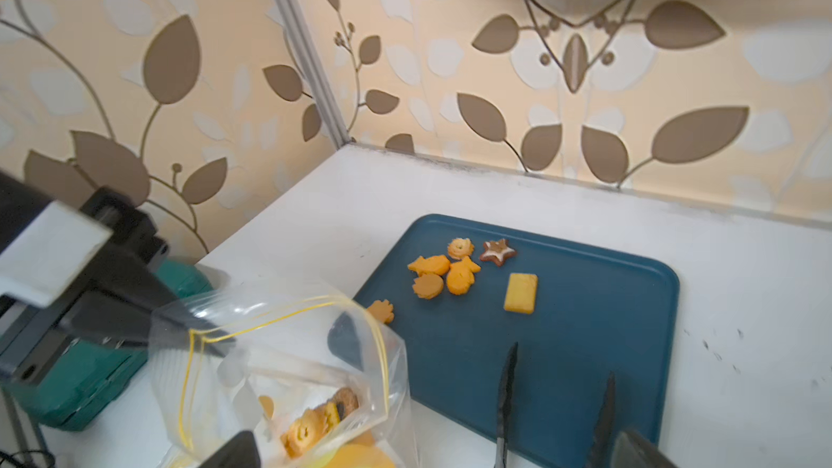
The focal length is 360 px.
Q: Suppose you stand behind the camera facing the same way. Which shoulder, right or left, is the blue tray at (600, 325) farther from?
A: Left
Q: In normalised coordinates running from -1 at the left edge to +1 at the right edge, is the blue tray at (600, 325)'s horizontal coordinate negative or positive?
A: Positive
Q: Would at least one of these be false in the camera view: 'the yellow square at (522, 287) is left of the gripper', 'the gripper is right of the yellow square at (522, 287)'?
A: Yes
